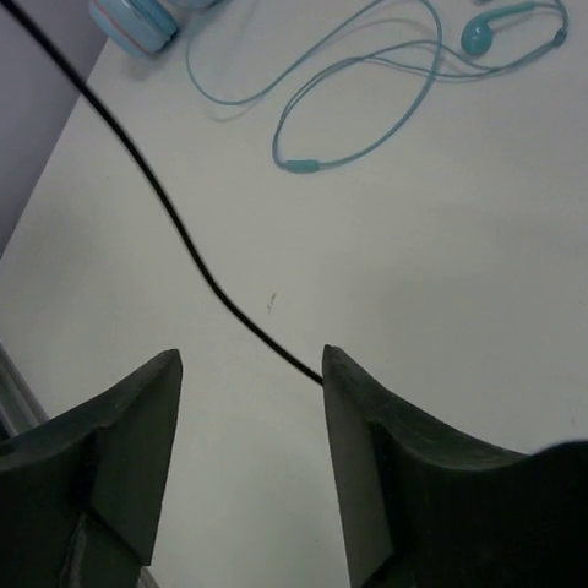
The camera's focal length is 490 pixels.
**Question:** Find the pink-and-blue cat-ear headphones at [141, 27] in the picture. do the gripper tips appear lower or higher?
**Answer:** lower

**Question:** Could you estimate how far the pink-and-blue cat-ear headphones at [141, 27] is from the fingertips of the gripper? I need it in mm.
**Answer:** 406

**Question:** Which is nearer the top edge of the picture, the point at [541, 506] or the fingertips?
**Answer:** the fingertips

